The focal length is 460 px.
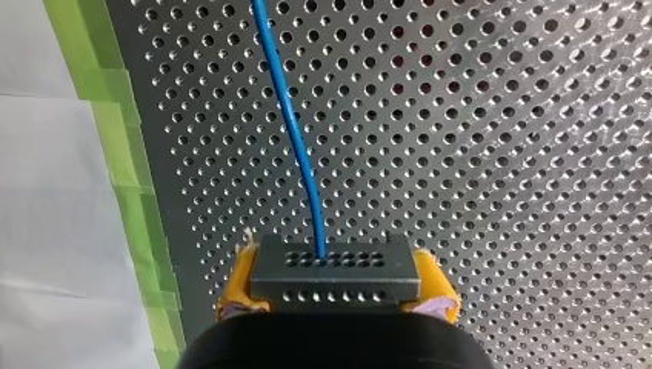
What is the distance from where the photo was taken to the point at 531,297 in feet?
1.399

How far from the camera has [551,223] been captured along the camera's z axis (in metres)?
0.385

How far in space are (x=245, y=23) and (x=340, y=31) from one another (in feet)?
0.229

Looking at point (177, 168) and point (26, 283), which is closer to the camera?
point (177, 168)

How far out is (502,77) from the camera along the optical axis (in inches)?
13.02

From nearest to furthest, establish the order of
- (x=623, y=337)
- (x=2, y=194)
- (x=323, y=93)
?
(x=323, y=93), (x=623, y=337), (x=2, y=194)

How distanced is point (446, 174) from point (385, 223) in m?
0.070

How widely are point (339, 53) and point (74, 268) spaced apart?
37.6 centimetres

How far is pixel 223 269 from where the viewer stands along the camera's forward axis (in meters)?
0.464

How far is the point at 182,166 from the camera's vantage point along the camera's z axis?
1.340ft

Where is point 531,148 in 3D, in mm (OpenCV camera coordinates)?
(155, -38, 354)

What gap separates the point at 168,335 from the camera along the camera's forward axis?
0.530 metres

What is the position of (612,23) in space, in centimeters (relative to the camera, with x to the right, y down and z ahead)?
(18.6, -11.4, 30.3)

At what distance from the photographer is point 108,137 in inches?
15.95

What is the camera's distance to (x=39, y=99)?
397 millimetres

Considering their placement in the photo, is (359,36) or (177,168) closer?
(359,36)

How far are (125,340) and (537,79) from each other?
511 mm

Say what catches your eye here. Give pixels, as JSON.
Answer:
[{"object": "blue cable", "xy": [288, 116]}]
